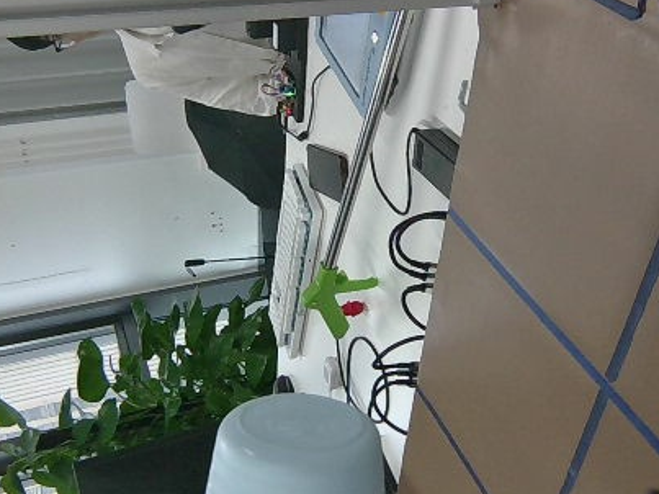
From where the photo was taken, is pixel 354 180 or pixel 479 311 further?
pixel 354 180

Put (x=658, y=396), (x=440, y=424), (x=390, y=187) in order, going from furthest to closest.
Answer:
(x=390, y=187) → (x=440, y=424) → (x=658, y=396)

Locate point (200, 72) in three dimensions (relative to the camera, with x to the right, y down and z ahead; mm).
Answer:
(-253, -342, 1496)

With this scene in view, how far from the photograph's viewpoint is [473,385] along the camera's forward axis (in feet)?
2.42

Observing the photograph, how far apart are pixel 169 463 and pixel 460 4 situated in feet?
2.38

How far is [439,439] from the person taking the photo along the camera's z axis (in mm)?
831

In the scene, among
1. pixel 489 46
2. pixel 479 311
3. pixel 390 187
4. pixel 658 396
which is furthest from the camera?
pixel 390 187

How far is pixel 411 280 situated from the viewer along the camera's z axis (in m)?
1.00

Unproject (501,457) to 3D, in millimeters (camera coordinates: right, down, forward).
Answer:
(161, 198, 714)

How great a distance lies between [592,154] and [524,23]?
11.6 cm

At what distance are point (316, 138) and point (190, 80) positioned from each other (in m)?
0.40

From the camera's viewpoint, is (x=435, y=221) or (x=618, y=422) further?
(x=435, y=221)

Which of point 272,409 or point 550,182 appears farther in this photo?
point 550,182

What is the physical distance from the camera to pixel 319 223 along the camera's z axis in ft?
4.25

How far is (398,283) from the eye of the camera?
104.0 cm

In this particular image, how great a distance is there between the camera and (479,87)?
0.63m

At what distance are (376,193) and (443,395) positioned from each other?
34.0cm

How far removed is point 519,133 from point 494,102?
40 millimetres

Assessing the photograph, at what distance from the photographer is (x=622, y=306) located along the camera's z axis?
51.5 centimetres

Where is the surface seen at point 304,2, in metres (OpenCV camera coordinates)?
(-0.016, -0.165, 0.510)

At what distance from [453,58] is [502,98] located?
0.718 ft

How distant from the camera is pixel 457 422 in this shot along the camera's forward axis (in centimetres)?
78.6

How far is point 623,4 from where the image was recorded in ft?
1.52
